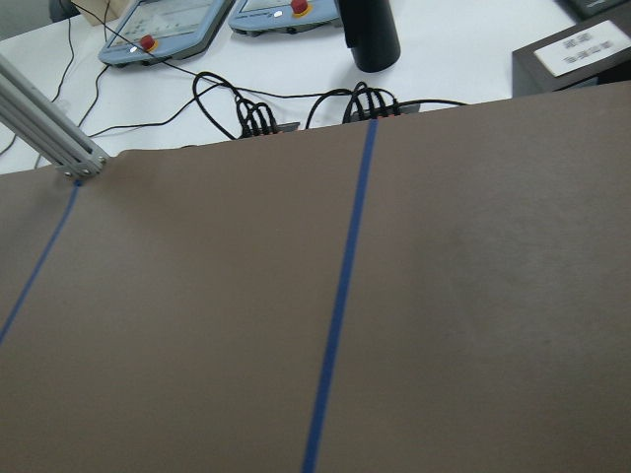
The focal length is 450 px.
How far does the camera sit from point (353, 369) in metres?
0.36

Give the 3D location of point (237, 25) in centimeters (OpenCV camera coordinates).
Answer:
(-13.4, -35.7, 77.2)

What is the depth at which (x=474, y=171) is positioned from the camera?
0.42 m

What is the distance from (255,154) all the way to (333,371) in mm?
257

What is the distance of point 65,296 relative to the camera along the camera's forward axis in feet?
1.55

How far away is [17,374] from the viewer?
1.444ft

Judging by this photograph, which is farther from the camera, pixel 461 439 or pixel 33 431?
pixel 33 431

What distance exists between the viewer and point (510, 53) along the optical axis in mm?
608

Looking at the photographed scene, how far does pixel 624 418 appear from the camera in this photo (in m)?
0.30

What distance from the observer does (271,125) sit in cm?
59.7

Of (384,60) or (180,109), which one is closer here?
(384,60)

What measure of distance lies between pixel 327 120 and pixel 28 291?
0.42 meters

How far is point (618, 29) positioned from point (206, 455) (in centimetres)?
61.3

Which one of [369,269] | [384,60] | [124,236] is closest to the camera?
[369,269]

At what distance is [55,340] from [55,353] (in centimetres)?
1.4

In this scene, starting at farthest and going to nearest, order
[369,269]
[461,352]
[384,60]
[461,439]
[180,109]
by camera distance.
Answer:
1. [180,109]
2. [384,60]
3. [369,269]
4. [461,352]
5. [461,439]

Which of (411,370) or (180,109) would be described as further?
(180,109)

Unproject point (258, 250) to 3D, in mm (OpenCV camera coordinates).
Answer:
(-55, 15, 440)

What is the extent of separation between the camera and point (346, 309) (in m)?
0.39

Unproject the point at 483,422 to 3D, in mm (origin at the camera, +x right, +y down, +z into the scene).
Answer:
(118, 132, 321)

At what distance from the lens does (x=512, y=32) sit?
0.63 metres

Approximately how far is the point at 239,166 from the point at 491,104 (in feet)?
0.89

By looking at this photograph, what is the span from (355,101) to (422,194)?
21.0 cm
